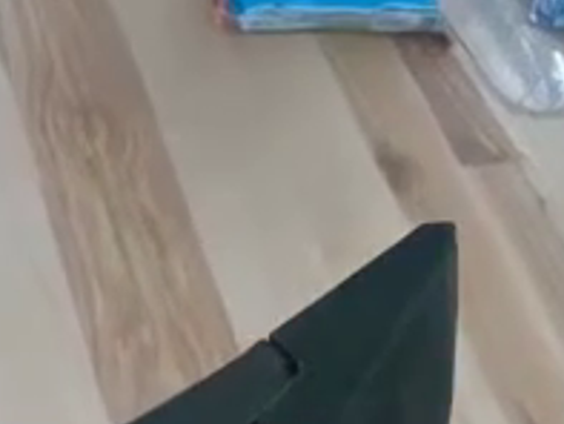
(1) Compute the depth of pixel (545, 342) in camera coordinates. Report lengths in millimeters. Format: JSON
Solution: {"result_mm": 376}
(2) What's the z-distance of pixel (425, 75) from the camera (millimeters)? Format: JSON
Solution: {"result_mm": 452}
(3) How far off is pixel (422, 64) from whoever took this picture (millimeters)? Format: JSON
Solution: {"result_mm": 456}
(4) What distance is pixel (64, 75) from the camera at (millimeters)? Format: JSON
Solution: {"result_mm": 375}
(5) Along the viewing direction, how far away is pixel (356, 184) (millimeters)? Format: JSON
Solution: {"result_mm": 393}
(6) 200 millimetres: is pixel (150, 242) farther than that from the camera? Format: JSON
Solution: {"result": true}
